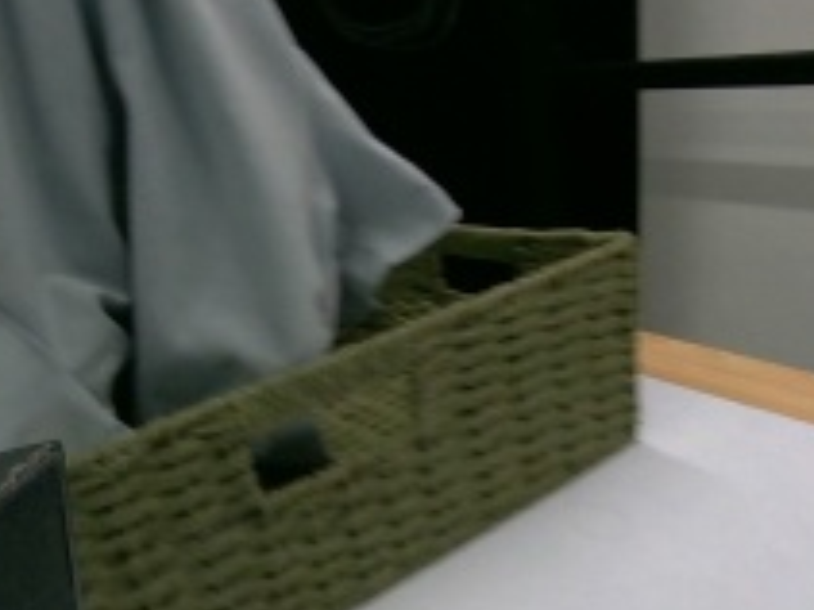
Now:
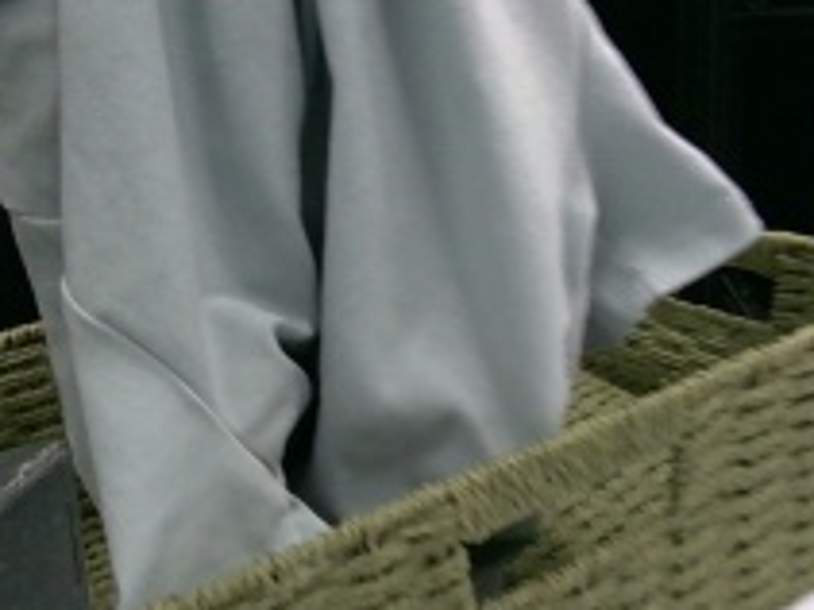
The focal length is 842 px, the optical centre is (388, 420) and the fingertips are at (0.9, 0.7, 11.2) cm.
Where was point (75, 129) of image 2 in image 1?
out of view
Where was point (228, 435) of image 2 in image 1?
[64, 371]
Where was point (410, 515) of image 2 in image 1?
[200, 418]
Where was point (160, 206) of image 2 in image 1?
[3, 207]
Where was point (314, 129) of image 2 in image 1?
[117, 152]
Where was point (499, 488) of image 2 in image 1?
[268, 399]
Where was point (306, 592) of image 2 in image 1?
[125, 475]
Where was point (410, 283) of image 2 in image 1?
[196, 261]
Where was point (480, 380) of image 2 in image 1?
[255, 332]
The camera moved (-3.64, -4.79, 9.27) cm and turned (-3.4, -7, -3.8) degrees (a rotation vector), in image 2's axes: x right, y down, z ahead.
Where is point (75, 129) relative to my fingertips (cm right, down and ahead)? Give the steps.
Same point in image 1: out of view, so can't triangulate
Estimated depth ~ 21.1 cm
Right of the camera = (x - centre x) * depth / focal length = (75 - 388) * 21.1 / 842 = -7.8 cm
Down from the camera = (y - centre y) * depth / focal length = (129 - 420) * 21.1 / 842 = -7.3 cm
Offset = (right, down, depth) - fingertips = (-7.8, -7.3, 21.1) - (0.9, 0.7, 11.2) = (-8.7, -8.0, 9.9) cm
Between the fingers? no
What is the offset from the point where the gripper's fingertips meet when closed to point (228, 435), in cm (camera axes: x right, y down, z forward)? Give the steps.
Same point in image 1: (64, 371)
Lens distortion: small
Corrected for the turn = (64, 371) rotated by (3.4, 7, 3.8) degrees = (181, 306)
Disparity in y = 306 - 435 = -129 px
Pixels from centre = 306 - 420 = -114 px
Depth = (focal length * move down - pixels from centre * move ahead) / disparity = (842 * (-4.79) - (-114) * 9.27) / (-129) = (-4033.18 - (-1056.78)) / (-129) = -2976.4 / (-129) = 23.1 cm
Right of the camera = (x - centre x) * depth / focal length = (228 - 388) * 23.1 / 842 = -4.4 cm
Down from the camera = (y - centre y) * depth / focal length = (435 - 420) * 23.1 / 842 = 0.4 cm
Offset = (right, down, depth) - fingertips = (-4.4, 0.4, 23.1) - (0.9, 0.7, 11.2) = (-5.3, -0.3, 11.9) cm
Between the fingers? no
